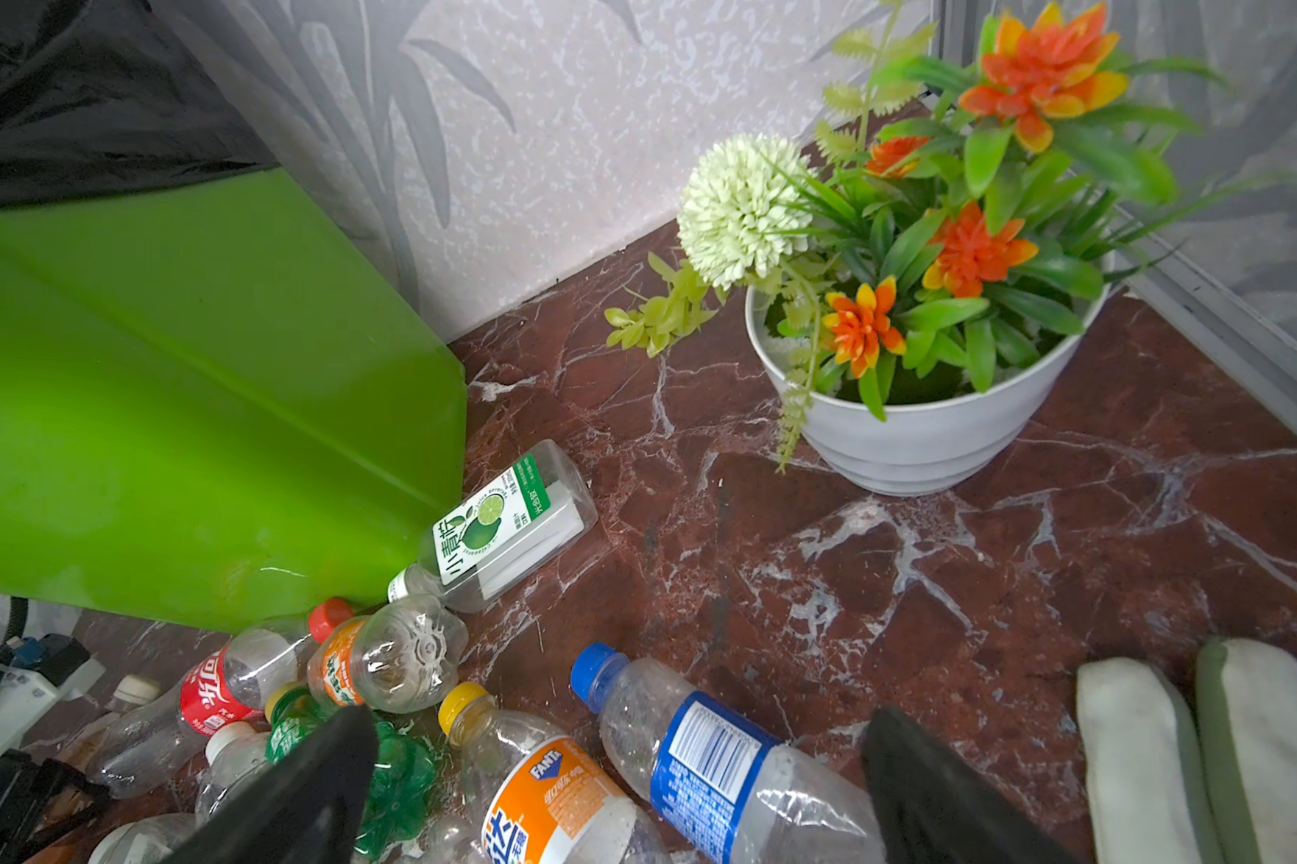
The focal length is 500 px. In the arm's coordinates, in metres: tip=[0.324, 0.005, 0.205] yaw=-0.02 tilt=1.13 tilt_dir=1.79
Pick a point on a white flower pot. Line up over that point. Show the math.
White flower pot: pixel (913, 455)
Where the gripper would land: (770, 771)
Offset right in the picture ~ 0.085 m
Offset up in the picture ~ 0.103 m
Picture right, in the arm's axes = (cos(yaw), sin(yaw)) = (cos(-0.02), sin(-0.02)) = (1.000, -0.020)
Picture up, in the arm's axes = (-sin(yaw), cos(yaw)) = (0.020, 1.000)
Move = offset right * picture right + offset up * picture up = 0.085 * (1.000, -0.020) + 0.103 * (0.020, 1.000) = (0.087, 0.101) m
New position = tip + move = (0.324, 0.005) + (0.087, 0.101) = (0.411, 0.106) m
Distance to move = sqrt(0.087**2 + 0.101**2) = 0.133 m
Lined up before the move (within 0.02 m)? 0.133 >= 0.02, so no
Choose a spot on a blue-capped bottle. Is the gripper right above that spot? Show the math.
Blue-capped bottle: pixel (771, 814)
Where the gripper would land: (770, 771)
Offset right in the picture ~ -0.002 m
Offset up in the picture ~ -0.013 m
Picture right, in the arm's axes = (cos(yaw), sin(yaw)) = (cos(-0.02), sin(-0.02)) = (1.000, -0.020)
Picture up, in the arm's axes = (-sin(yaw), cos(yaw)) = (0.020, 1.000)
Move = offset right * picture right + offset up * picture up = -0.002 * (1.000, -0.020) + (-0.013) * (0.020, 1.000) = (-0.002, -0.013) m
New position = tip + move = (0.324, 0.005) + (-0.002, -0.013) = (0.322, -0.008) m
Distance to move = sqrt((-0.002)**2 + (-0.013)**2) = 0.013 m
Lined up (within 0.02 m)? 0.013 < 0.02, so yes
